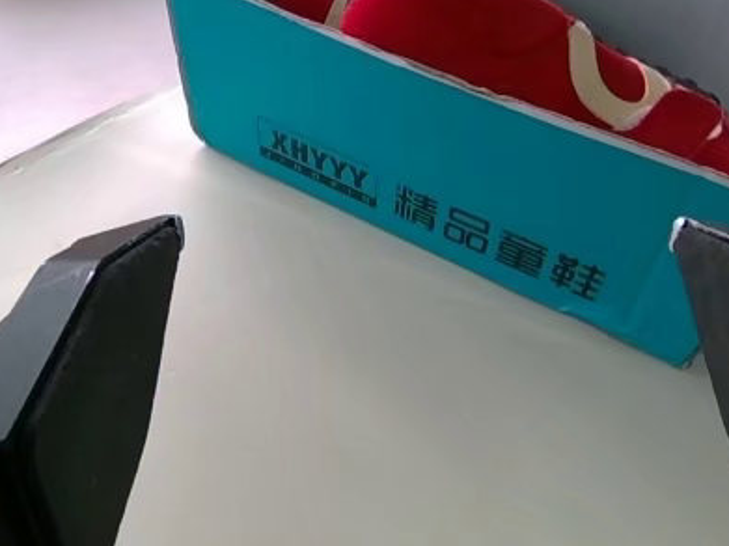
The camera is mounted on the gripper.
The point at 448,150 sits 9.3 inches from the camera.
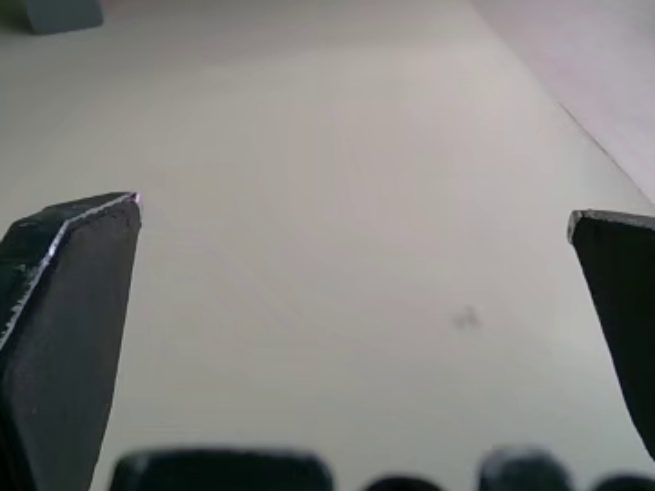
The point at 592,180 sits 13.4 inches from the camera.
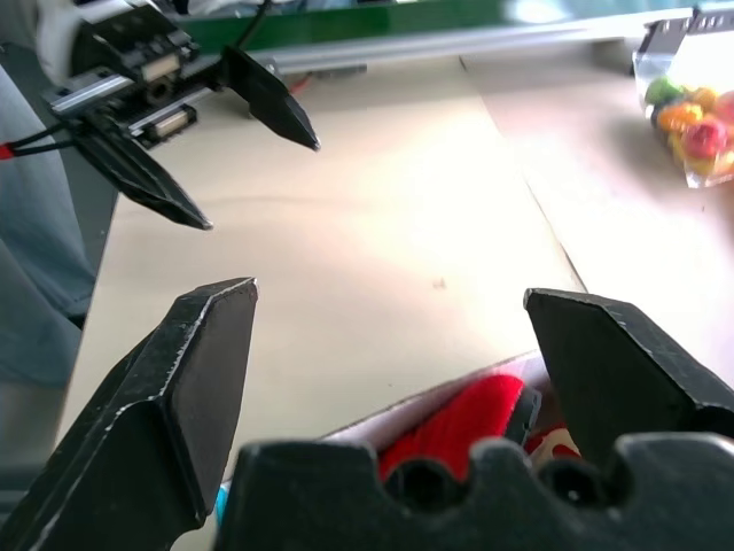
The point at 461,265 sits 14.5 inches from the camera.
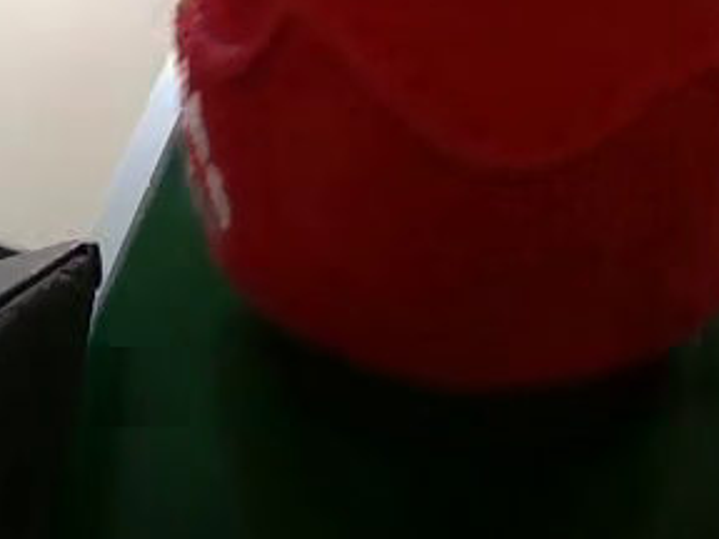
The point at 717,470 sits 3.9 inches from the camera.
